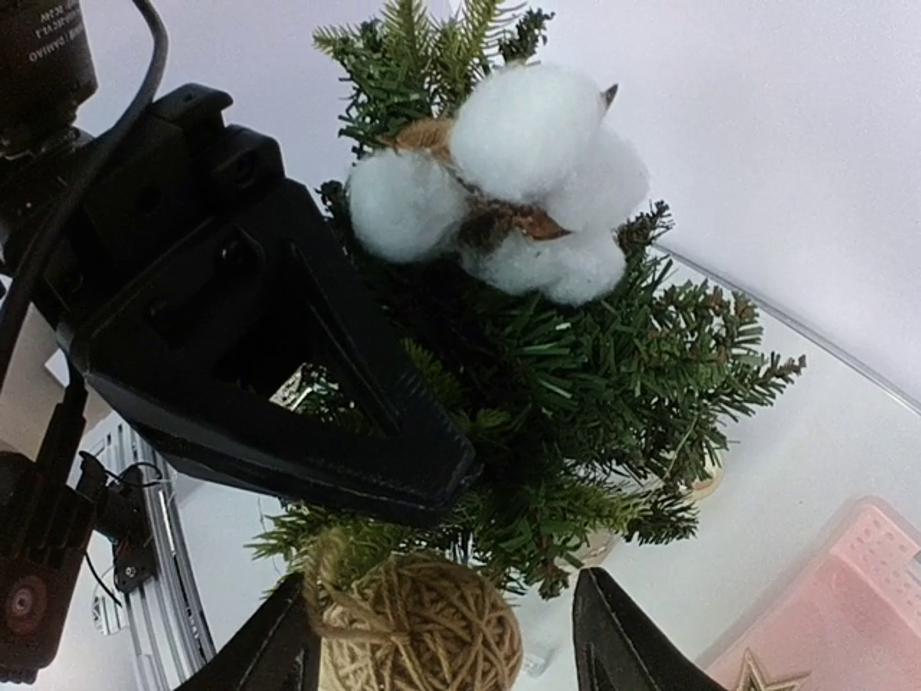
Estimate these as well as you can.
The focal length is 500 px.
Who is nearer to the camera, the pink basket or the white cotton tuft at 407,205? The white cotton tuft.
Please work out how wide the white cotton tuft at 407,205 is. No need to be exact. Write numbers in words. Three centimetres.
The pink basket at 842,626 from the white cotton tuft at 407,205, distance? No need to be exact. Write numbers in words. Forty-four centimetres.
